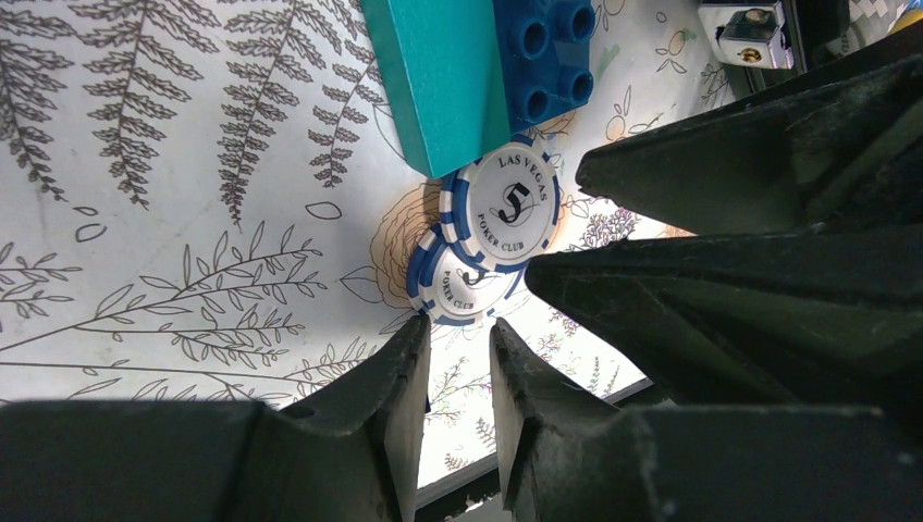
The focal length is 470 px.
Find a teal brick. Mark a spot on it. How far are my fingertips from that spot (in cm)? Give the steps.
Where the fingertips would meet: pixel (456, 325), depth ≈ 14.9 cm
Teal brick: pixel (433, 35), depth ≈ 9.7 cm
Ahead = object depth - fingertip depth = 9.7 - 14.9 = -5.2 cm
Right of the fingertips ≈ -0.4 cm
Down from the fingertips ≈ -6.7 cm
Total distance = √(ahead² + right² + down²) = √((-5.2)² + (-0.4)² + (-6.7)²) = 8.5 cm
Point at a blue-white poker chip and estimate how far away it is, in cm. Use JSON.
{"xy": [501, 201], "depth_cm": 13.2}
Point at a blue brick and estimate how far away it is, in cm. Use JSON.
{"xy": [543, 26], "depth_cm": 11.1}
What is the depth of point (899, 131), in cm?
9.4
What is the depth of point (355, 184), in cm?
11.7
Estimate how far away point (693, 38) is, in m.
0.166
